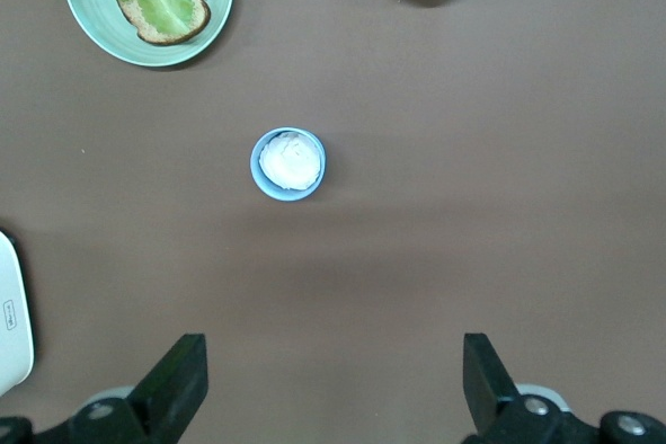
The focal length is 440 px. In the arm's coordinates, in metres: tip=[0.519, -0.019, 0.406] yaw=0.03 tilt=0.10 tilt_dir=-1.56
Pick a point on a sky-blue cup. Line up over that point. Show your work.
Sky-blue cup: pixel (286, 195)
Where the gripper would land: (356, 166)
Error right in the picture ≈ -0.085 m
Error up in the picture ≈ -0.025 m
Picture right, in the arm's axes = (cos(yaw), sin(yaw)) = (cos(0.03), sin(0.03)) = (1.000, 0.030)
Picture up, in the arm's axes = (-sin(yaw), cos(yaw)) = (-0.030, 1.000)
Move = error right × picture right + error up × picture up = -0.085 × (1.000, 0.030) + (-0.025) × (-0.030, 1.000) = (-0.084, -0.028) m
Goal = tip + move = (0.519, -0.019) + (-0.084, -0.028) = (0.435, -0.047) m
Length of the move = √((-0.084)² + (-0.028)²) = 0.089 m
Lined up already (within 0.02 m)? 0.089 ≥ 0.02, so no
